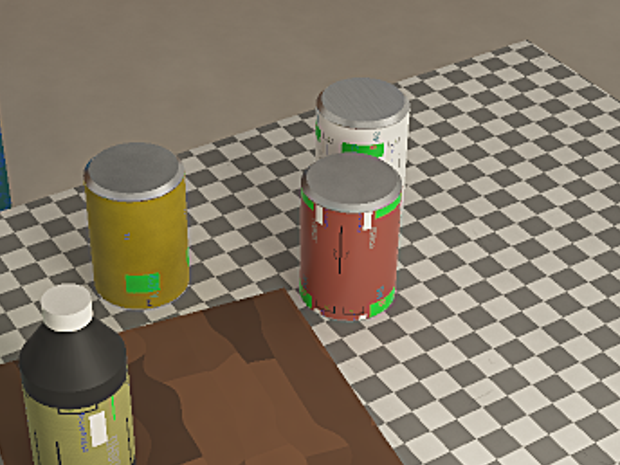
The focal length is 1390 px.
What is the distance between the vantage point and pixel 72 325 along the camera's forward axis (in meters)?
0.829

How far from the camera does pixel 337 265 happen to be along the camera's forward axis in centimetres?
101.3

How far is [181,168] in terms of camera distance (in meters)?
1.019

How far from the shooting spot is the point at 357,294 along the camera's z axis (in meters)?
1.029

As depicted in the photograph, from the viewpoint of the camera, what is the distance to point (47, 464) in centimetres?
88.2

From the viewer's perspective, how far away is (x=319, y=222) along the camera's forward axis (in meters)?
0.998

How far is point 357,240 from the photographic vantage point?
39.29 inches

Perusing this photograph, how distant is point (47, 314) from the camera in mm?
827

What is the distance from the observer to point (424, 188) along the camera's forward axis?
119.0 cm
